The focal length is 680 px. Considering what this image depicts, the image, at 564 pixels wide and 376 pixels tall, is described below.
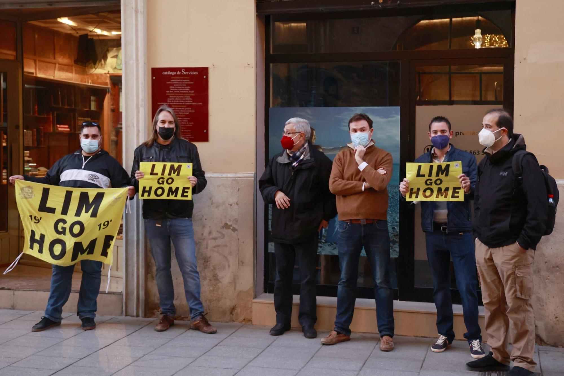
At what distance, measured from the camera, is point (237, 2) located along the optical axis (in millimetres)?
6930

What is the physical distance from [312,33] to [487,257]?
10.3 ft

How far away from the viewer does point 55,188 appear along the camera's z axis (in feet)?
21.8

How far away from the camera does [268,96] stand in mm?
7242

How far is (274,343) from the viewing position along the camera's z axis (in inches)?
246

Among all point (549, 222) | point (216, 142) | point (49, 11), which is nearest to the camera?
point (549, 222)

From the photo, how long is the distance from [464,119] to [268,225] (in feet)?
7.57

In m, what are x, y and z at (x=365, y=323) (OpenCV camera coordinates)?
(0.81, 1.32, 6.61)

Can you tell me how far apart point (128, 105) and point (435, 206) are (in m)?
3.38

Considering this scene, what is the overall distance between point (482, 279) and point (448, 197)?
0.78m

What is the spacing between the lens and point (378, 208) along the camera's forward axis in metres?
6.04

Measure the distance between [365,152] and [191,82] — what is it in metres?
2.10

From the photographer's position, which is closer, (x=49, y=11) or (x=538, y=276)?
(x=538, y=276)

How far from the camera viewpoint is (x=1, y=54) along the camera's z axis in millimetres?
9000

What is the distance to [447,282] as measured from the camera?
598 cm

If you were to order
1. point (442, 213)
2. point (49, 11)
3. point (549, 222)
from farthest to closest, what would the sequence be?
point (49, 11) > point (442, 213) > point (549, 222)

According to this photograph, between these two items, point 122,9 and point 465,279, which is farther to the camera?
point 122,9

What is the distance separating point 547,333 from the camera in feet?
20.1

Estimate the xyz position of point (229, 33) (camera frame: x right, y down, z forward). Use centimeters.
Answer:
(-54, -159, 696)

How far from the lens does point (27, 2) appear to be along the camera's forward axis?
7688 millimetres

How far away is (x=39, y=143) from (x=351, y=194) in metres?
5.16

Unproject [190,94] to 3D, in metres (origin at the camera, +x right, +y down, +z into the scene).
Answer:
(-0.96, -0.98, 7.10)

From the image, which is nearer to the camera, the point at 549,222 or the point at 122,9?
the point at 549,222
